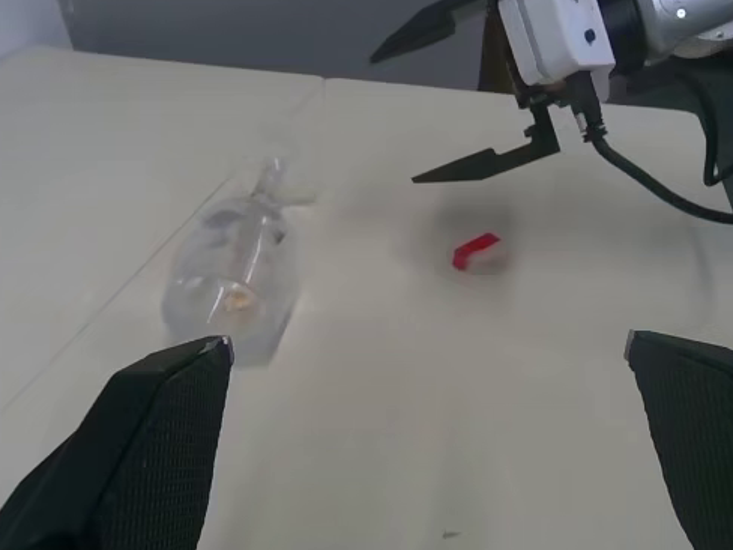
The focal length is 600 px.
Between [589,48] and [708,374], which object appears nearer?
[708,374]

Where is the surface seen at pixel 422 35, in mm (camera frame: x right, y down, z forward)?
(29, -121, 305)

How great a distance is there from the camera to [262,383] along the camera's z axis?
30.0 centimetres

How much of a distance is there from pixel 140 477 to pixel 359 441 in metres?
0.212

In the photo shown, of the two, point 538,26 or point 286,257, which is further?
point 286,257

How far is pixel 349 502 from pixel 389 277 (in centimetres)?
15.5

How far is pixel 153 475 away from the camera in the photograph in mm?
69

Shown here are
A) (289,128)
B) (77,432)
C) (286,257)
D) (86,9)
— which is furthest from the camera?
(86,9)

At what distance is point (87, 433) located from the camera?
0.067m

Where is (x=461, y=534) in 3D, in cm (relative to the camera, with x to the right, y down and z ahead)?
(3.8, 10.5, 23.3)

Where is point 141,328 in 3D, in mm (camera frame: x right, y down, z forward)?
(-125, 30, 333)

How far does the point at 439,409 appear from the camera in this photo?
0.284m

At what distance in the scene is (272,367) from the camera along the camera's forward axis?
0.308 meters

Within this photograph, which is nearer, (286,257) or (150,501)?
(150,501)

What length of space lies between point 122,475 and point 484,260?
0.330 metres

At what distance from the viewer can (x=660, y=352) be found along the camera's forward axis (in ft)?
0.297

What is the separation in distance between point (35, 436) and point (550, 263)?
298 millimetres

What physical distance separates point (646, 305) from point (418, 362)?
142 mm

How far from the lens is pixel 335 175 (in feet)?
1.506

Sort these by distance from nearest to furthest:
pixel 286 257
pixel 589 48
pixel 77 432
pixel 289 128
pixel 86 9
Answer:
1. pixel 77 432
2. pixel 589 48
3. pixel 286 257
4. pixel 289 128
5. pixel 86 9

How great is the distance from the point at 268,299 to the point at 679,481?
25.9cm

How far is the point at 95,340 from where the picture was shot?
1.068ft

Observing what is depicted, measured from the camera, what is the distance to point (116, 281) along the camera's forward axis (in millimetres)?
367
